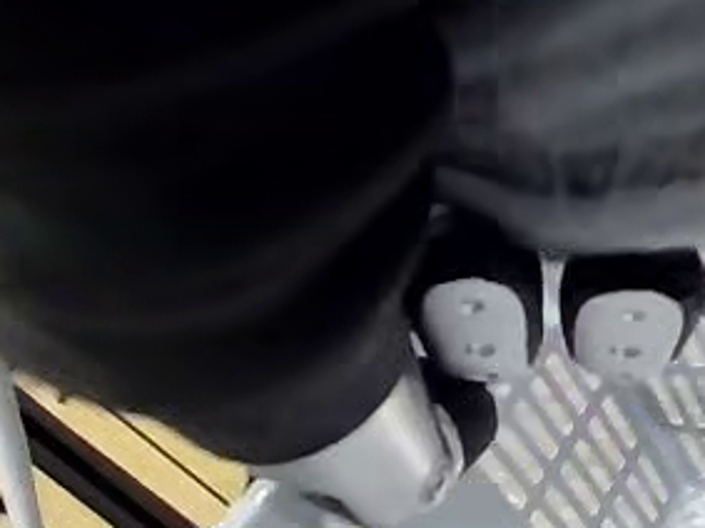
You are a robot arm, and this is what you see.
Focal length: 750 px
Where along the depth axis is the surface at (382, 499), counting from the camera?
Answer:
103 mm
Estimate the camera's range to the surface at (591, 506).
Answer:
295 mm
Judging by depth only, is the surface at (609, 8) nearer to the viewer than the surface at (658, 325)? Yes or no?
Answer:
yes
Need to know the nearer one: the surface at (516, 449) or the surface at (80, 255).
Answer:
the surface at (80, 255)
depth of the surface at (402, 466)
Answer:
98 mm
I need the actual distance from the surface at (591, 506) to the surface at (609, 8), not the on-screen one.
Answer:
274 mm
